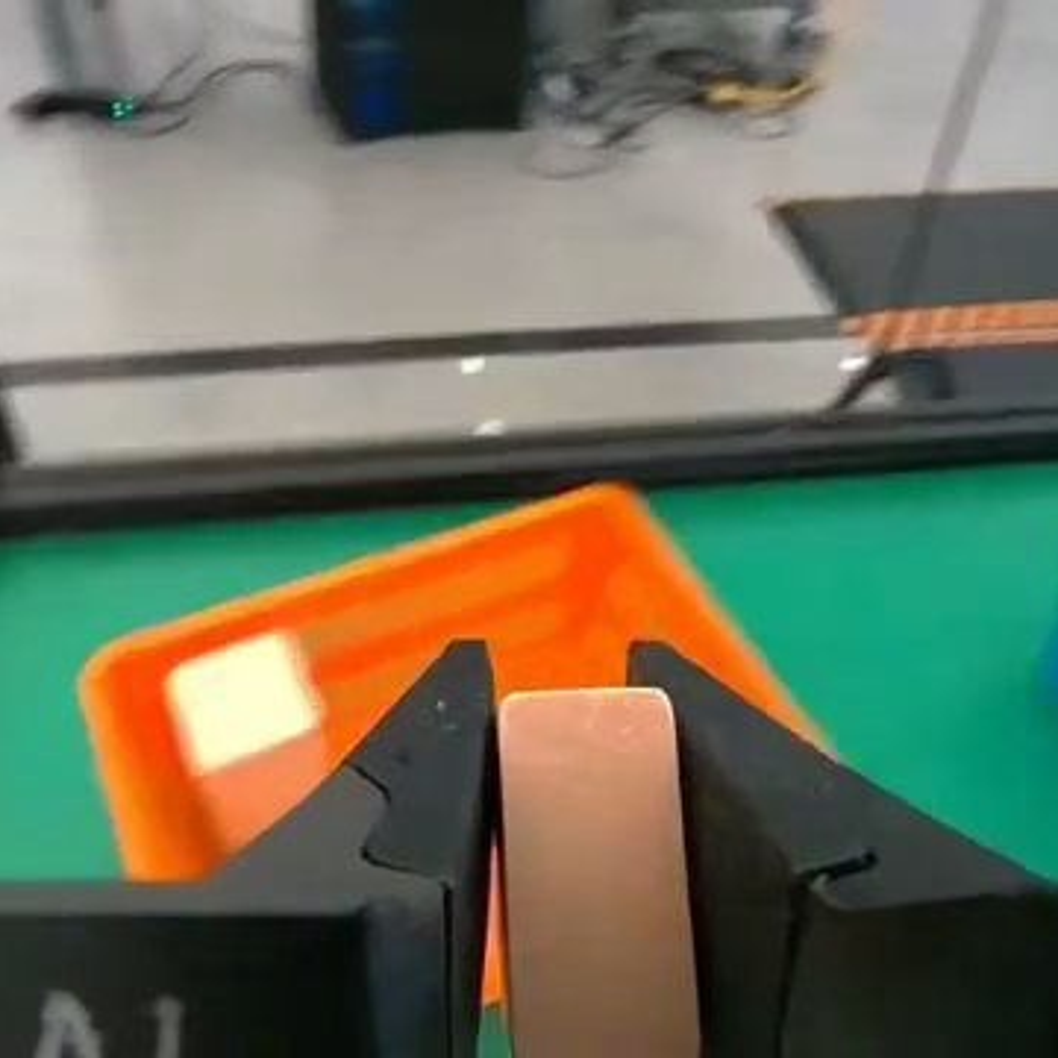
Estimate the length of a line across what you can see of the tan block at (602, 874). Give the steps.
True size ≈ 1.5 cm
Opposite edges: (506, 878), (685, 871)
Size in the image = sqrt((685 - 506)^2 + (878 - 871)^2) = 179 px
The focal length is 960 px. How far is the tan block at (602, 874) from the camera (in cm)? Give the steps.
Distance = focal length * true size / size in the image = 960 * 1.5 / 179 = 8.0 cm
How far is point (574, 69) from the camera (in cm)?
255.6
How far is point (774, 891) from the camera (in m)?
0.062
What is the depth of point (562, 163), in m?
2.274
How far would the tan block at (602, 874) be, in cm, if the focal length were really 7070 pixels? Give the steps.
Distance = focal length * true size / size in the image = 7070 * 1.5 / 179 = 59.2 cm
